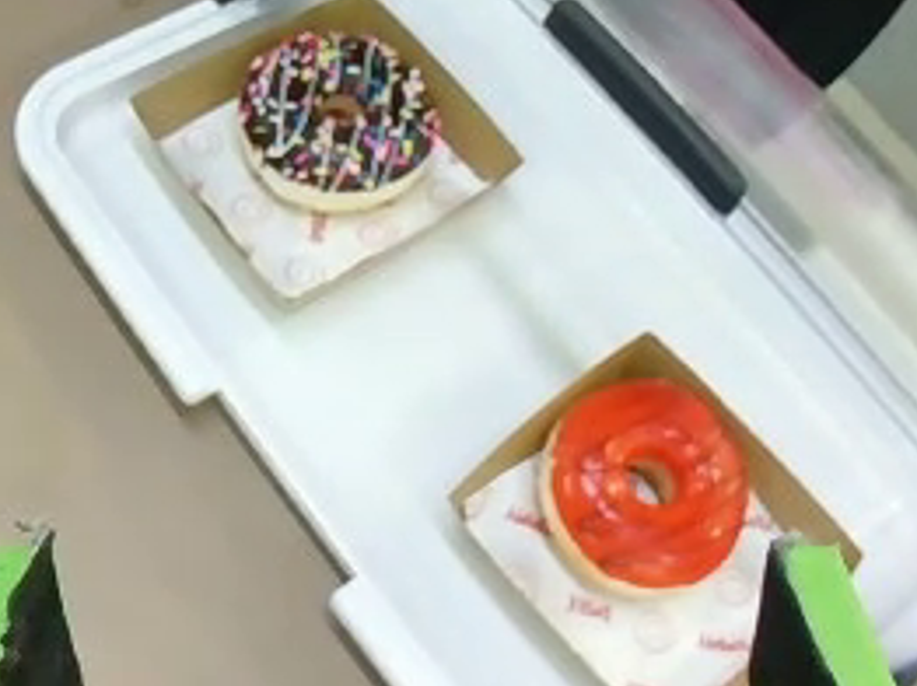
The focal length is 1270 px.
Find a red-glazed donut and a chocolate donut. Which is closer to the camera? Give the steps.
Red-glazed donut: at (645, 484), depth: about 52.8 cm
Chocolate donut: at (334, 117), depth: about 58.7 cm
Compare the depths: 52.8 < 58.7
Closer to the camera: red-glazed donut
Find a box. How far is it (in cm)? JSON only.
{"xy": [645, 355], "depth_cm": 55.6}
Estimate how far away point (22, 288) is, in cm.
55.7
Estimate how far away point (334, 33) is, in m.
0.63
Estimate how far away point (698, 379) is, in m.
0.55
